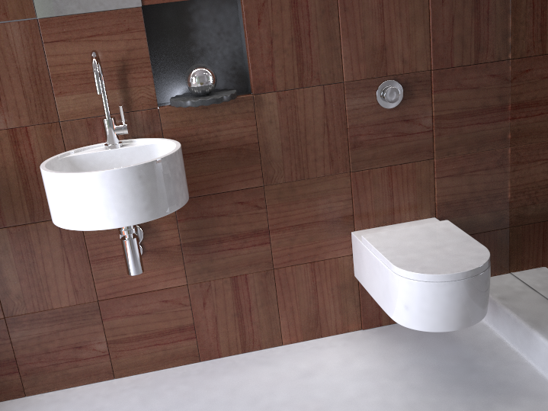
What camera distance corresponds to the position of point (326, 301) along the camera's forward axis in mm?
2541

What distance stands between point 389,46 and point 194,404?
1376 mm

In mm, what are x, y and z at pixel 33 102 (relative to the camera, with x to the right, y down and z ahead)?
(-758, -323, 2138)

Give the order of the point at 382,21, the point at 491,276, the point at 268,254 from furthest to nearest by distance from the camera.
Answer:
the point at 491,276 → the point at 268,254 → the point at 382,21

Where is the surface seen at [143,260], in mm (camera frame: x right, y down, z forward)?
(-454, 192, 2353)

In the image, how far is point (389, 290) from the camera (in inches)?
84.8

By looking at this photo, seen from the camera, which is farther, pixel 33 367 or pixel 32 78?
pixel 33 367

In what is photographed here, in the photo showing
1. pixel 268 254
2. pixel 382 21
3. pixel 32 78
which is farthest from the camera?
pixel 268 254

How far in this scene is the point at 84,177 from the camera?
6.02ft

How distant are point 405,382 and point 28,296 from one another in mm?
1309

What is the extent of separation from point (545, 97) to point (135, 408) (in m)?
1.71

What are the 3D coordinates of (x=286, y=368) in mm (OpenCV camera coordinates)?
(44, 583, 2401)

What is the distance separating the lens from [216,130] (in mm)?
2277

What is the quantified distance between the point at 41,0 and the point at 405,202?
140 cm

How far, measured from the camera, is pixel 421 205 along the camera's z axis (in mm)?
2502

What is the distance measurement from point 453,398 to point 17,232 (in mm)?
1515

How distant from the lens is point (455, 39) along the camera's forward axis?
2.34 metres

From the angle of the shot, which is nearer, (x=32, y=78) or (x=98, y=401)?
(x=32, y=78)

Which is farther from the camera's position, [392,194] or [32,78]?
[392,194]

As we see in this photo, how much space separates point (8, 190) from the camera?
7.20ft

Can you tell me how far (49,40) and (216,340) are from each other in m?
1.19

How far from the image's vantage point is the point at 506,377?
7.22ft

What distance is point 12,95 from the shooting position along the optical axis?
2.12 meters
